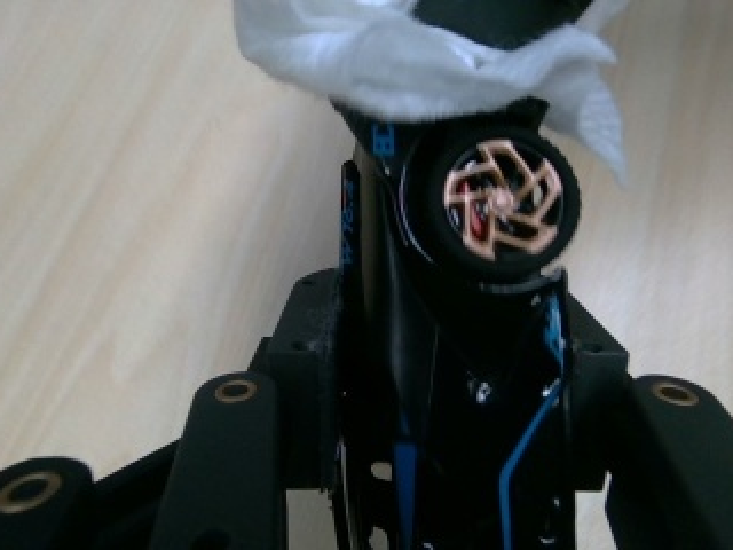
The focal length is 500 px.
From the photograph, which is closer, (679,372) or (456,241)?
(456,241)

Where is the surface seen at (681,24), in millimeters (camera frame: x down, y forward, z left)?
(-87, 169, -110)

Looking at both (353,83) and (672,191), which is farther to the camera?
(672,191)

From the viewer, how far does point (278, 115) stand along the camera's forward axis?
0.589 ft

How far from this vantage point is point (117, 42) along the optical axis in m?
0.201

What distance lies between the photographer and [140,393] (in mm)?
156

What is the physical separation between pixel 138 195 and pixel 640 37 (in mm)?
184

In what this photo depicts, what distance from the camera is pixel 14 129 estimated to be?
0.194 metres

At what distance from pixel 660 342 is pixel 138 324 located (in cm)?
16.0

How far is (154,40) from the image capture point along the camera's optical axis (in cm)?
19.9

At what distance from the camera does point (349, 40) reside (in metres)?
0.062

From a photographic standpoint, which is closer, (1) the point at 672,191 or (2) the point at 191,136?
(1) the point at 672,191

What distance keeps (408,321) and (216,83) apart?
0.497ft

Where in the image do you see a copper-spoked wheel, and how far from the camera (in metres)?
(493,207), 0.070 metres

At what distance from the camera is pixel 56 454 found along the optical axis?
0.153 metres

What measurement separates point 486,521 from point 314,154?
132 mm

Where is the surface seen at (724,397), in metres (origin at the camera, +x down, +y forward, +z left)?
(0.034, 0.133, -0.098)

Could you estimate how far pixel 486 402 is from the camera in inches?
2.85
